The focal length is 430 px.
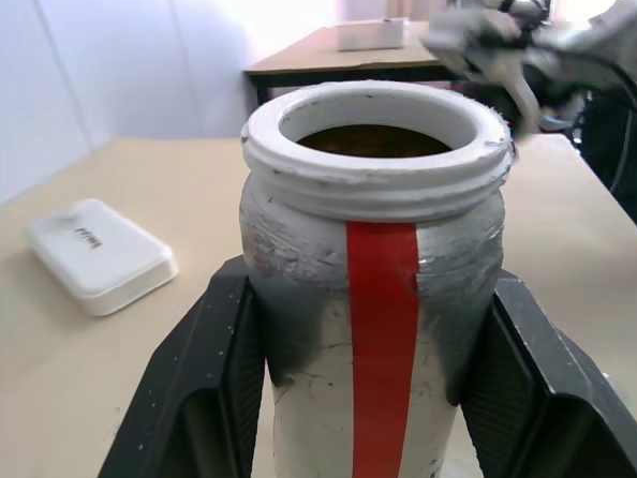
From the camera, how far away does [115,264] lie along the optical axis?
0.37m

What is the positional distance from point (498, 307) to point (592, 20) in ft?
1.11

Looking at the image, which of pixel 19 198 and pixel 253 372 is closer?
pixel 253 372

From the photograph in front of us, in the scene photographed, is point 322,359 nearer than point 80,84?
Yes

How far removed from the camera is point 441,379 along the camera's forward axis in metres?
0.07

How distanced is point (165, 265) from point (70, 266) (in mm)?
85

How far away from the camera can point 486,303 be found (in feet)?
0.22

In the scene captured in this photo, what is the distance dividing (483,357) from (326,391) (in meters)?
0.03

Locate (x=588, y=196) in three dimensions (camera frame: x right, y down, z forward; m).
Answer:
(0.266, -0.042, 0.407)

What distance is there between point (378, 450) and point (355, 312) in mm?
34

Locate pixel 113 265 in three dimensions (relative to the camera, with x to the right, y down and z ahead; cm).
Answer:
(-17.9, 2.3, 37.0)

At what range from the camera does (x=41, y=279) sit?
392mm

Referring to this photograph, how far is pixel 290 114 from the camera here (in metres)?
0.07

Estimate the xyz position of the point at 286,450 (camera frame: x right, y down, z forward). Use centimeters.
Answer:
(-0.7, 4.5, 8.9)

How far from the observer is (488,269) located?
0.06 meters

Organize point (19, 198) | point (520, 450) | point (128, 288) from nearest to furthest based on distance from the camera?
1. point (520, 450)
2. point (128, 288)
3. point (19, 198)

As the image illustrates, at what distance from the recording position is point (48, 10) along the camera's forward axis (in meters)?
0.59

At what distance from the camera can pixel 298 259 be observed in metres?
0.06

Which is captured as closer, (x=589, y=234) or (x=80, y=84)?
(x=589, y=234)

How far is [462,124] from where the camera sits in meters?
0.07

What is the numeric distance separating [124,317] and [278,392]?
29.5 cm

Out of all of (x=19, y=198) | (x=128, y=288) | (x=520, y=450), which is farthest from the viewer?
(x=19, y=198)
